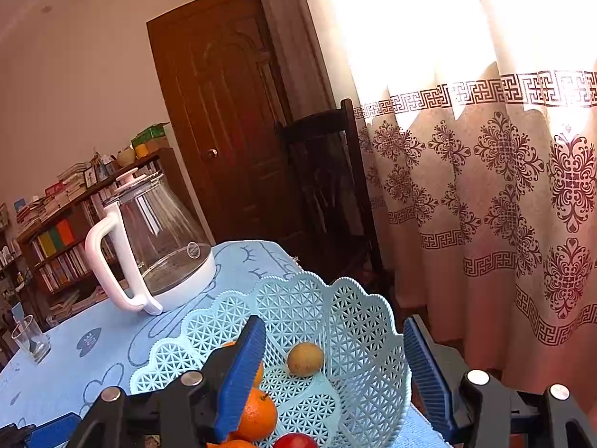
<question>Where the tan round fruit at (305,357) currently is, that's where the light blue lattice basket at (352,406) should go; what's the move in the camera's left/right, up/down and forward/back directions?
a: 34 mm left; 25 mm down; 32 mm forward
b: 34 mm right; 25 mm down; 32 mm forward
c: 34 mm right; 25 mm up; 32 mm forward
d: 34 mm left; 25 mm up; 32 mm forward</question>
<answer>d</answer>
<question>In the robot's view, is the tan round fruit at (305,357) wider than 13 mm?
a: Yes
b: No</question>
<answer>a</answer>
